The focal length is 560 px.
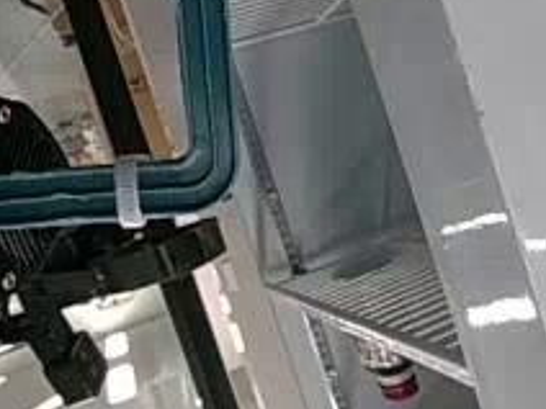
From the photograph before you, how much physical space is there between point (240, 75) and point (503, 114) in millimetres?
551

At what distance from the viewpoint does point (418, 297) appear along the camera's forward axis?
45.3 centimetres

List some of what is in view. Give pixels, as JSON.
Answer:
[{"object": "handle", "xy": [204, 55]}]

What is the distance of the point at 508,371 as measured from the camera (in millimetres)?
186

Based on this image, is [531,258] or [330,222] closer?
[531,258]

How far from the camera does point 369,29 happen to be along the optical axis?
195 mm

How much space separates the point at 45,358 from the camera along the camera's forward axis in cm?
44.7

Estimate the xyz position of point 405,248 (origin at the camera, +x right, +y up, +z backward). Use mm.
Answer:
(150, -50, -643)

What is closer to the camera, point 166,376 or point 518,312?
point 518,312

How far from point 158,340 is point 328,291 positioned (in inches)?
11.38

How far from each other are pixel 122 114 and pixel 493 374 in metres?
0.561

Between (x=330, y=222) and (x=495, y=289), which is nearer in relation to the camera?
(x=495, y=289)

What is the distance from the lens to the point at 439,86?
17.3 cm

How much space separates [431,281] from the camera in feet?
1.581

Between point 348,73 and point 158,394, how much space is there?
493 millimetres

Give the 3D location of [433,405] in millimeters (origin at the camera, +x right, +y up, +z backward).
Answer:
(214, -270, -754)

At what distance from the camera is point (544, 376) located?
0.172m

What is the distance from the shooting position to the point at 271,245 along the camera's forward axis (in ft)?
2.298
